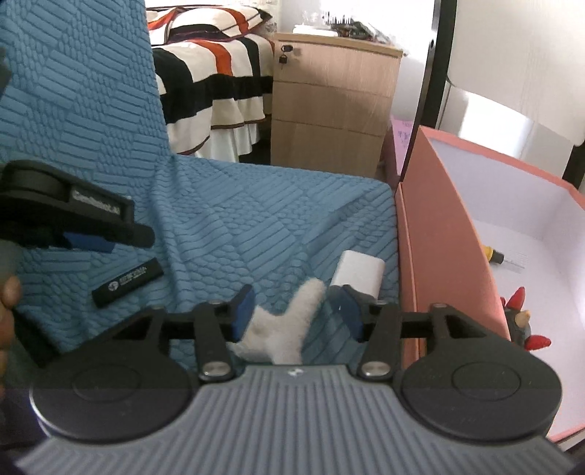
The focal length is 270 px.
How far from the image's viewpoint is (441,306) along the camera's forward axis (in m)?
0.09

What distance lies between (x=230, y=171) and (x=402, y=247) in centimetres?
27.2

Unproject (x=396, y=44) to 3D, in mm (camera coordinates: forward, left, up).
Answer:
(980, -460, 844)

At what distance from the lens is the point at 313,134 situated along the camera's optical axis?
93.7 centimetres

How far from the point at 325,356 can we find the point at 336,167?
2.901ft

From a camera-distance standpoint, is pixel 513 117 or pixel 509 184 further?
pixel 513 117

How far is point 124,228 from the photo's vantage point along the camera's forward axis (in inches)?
5.34

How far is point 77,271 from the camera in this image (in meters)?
0.23

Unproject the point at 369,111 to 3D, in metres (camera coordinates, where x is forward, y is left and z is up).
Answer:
(0.838, -0.245, 0.391)

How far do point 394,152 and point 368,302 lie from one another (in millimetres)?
1131

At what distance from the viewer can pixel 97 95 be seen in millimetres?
249

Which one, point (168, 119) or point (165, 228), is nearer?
point (165, 228)

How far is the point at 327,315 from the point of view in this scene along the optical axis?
0.23 meters

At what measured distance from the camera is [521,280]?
0.26 metres

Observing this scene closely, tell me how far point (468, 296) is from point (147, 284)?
0.910 ft

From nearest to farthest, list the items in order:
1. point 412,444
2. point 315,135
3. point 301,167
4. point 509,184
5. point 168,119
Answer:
1. point 412,444
2. point 509,184
3. point 168,119
4. point 315,135
5. point 301,167

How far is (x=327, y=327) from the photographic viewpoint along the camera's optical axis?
22.2 centimetres

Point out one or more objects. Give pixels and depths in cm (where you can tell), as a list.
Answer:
- blue cover (256,227): 31.6 cm
- white fluffy toy (281,336)
- orange box (438,256): 18.8 cm
- white block (360,274): 23.5 cm
